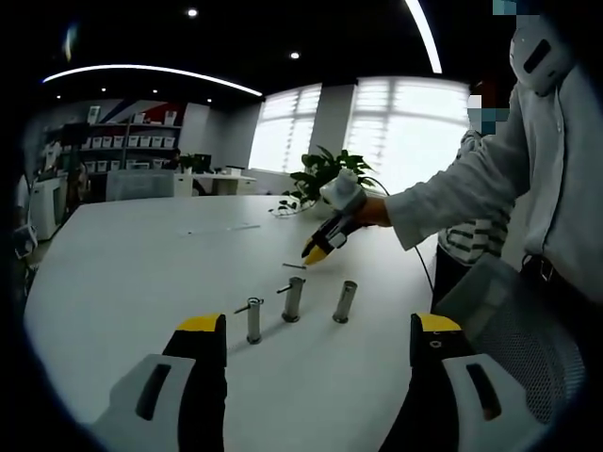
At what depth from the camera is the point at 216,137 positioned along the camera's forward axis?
15.366ft

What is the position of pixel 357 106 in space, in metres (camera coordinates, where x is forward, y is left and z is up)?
(2.589, -0.638, 1.876)

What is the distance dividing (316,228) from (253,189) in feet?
9.916

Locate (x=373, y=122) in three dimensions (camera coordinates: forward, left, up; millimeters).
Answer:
(2472, -825, 1522)

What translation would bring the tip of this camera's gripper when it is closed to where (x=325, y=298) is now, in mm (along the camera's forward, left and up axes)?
(221, -14, -63)

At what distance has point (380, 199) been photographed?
14.40 inches

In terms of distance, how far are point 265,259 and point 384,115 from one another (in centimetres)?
276.4

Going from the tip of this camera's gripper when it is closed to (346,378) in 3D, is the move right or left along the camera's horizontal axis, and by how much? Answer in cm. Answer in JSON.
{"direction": "right", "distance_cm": 3.0}

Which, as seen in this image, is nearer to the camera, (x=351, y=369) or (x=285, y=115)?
(x=351, y=369)

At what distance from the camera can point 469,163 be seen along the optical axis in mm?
280

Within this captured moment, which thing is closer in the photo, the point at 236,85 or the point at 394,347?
the point at 394,347

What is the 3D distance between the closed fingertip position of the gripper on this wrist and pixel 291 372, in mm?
118

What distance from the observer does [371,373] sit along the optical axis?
18.4cm

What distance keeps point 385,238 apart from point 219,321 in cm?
84.4

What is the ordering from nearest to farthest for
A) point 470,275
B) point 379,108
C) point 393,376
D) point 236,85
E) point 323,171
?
1. point 393,376
2. point 470,275
3. point 323,171
4. point 379,108
5. point 236,85

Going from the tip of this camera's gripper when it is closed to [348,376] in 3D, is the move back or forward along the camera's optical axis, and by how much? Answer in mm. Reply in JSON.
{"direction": "forward", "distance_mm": 63}

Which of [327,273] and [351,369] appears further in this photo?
[327,273]

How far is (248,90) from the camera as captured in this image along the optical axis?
3.384 metres

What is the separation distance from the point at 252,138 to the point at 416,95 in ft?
11.589

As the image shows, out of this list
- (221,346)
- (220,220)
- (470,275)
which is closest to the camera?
(221,346)

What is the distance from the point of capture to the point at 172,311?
0.207m

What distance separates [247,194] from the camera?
342.1 centimetres

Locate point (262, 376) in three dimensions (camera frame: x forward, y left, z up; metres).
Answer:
(0.161, 0.056, -0.154)

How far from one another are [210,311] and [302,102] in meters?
3.952

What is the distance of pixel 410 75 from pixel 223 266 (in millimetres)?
3108

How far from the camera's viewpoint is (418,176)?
2.196 meters

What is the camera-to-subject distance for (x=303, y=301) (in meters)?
0.315
